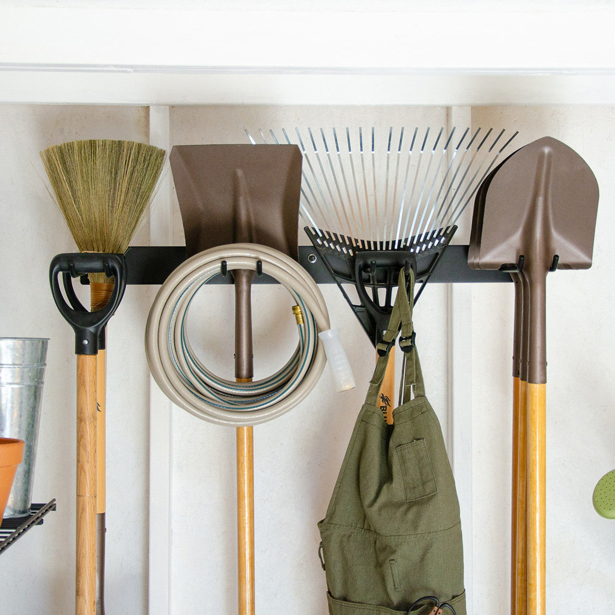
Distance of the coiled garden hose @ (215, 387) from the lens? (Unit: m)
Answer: 1.660
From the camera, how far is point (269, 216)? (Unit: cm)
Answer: 172.4
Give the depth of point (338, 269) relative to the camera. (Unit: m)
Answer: 1.716
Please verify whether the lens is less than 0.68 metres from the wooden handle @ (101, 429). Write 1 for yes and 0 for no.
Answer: 0
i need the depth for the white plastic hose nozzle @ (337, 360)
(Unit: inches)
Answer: 63.1
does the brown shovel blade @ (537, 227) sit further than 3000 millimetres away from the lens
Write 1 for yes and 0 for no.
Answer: 0
